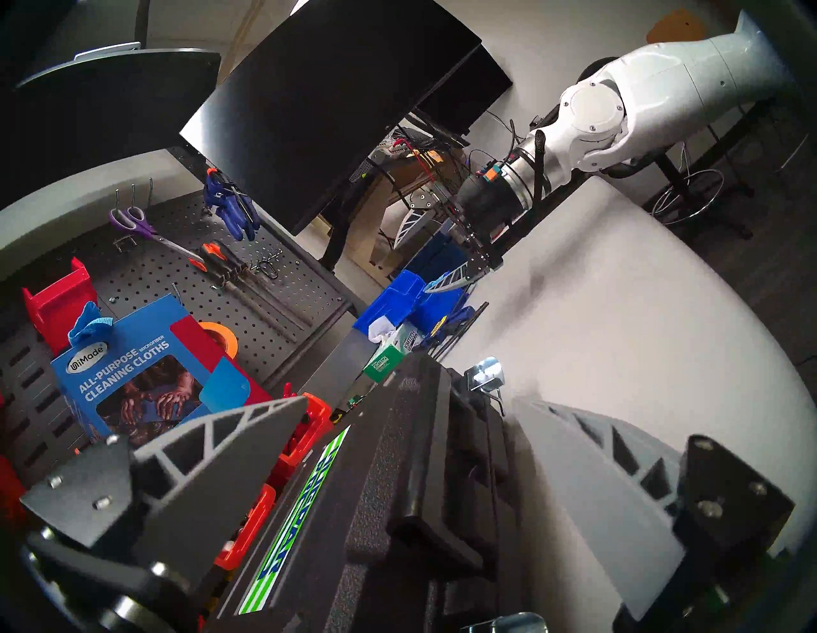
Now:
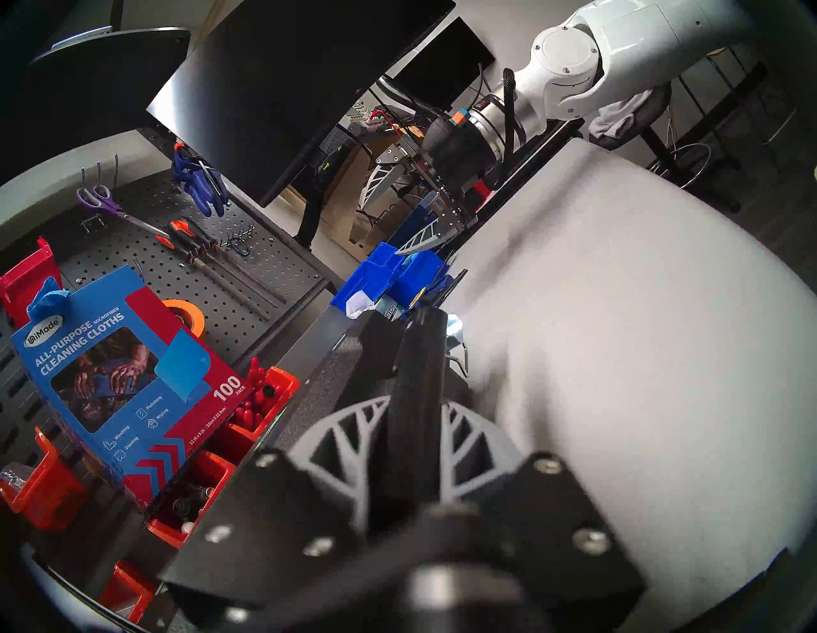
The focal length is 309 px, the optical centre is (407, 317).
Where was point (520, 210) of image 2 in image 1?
[540, 247]
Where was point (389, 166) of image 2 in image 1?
[422, 210]
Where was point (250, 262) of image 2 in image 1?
[278, 285]
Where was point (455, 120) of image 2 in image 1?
[488, 177]
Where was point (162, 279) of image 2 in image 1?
[195, 301]
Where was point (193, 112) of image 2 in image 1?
[224, 137]
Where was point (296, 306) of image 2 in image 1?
[320, 328]
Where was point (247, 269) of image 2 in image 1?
[275, 292]
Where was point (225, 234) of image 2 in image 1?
[255, 258]
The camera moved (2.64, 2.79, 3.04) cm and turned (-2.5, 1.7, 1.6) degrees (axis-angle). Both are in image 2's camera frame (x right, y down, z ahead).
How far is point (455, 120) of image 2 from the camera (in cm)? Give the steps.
Same point in image 1: (488, 177)
Lens distortion: too large to triangulate
Depth by eye: about 30.9 cm
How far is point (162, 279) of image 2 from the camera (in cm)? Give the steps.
Same point in image 1: (195, 301)
Lens distortion: too large to triangulate
Depth by eye: about 55.9 cm
